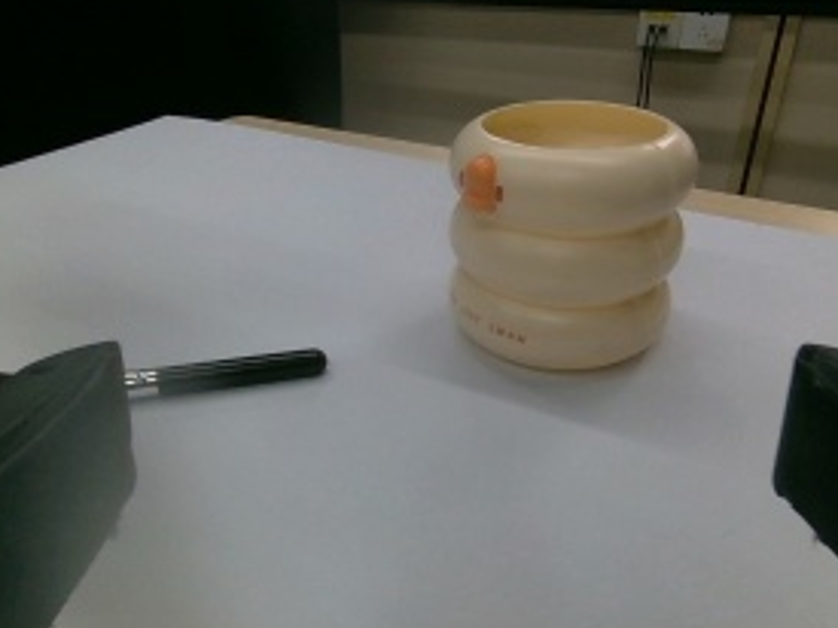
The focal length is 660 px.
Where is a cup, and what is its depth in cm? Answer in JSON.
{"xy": [574, 172], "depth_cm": 24.4}
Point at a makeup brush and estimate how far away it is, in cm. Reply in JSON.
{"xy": [297, 364], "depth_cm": 29.4}
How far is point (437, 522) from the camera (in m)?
0.224
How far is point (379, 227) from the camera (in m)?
0.442
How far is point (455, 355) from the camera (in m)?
0.310
